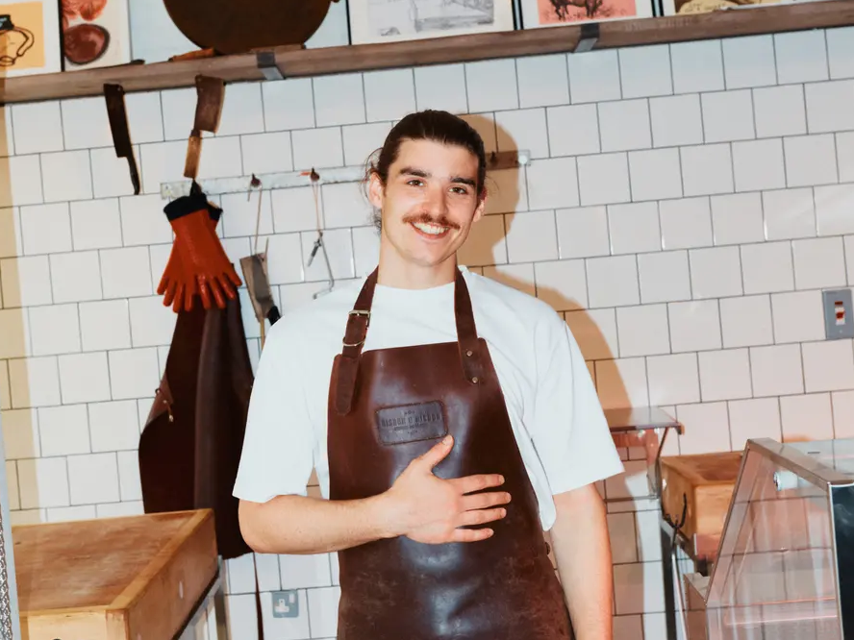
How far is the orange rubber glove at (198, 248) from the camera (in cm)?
340.8
